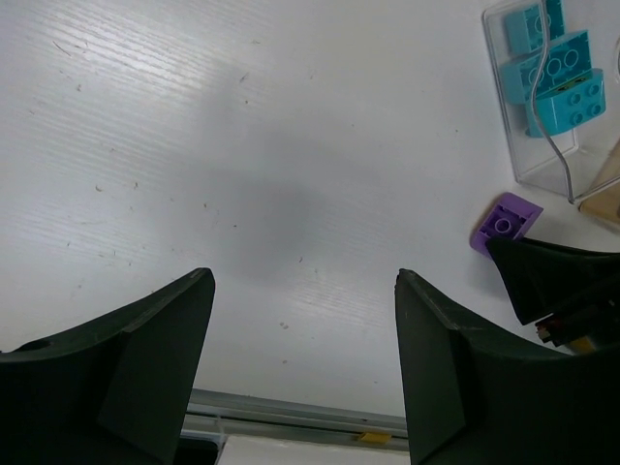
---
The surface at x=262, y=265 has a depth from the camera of 32.4 centimeters.
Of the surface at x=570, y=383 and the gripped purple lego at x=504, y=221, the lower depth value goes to the surface at x=570, y=383.
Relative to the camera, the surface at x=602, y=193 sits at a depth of 38.3 centimeters.
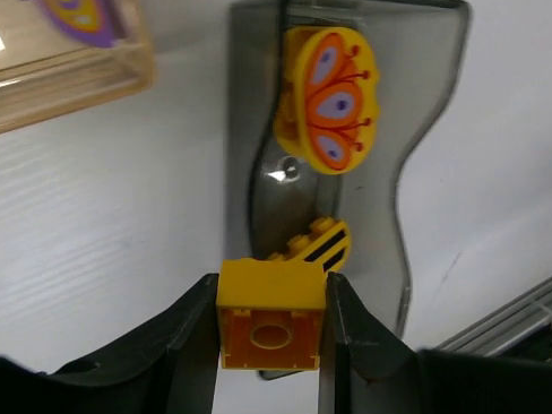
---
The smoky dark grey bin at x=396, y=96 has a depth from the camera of 24.9 centimeters.
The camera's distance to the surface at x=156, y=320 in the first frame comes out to 10.2 centimeters.
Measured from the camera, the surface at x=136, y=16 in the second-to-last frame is 24.5 centimeters away.
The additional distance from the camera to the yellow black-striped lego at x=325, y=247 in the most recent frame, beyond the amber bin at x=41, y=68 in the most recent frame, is 6.1 centimeters.
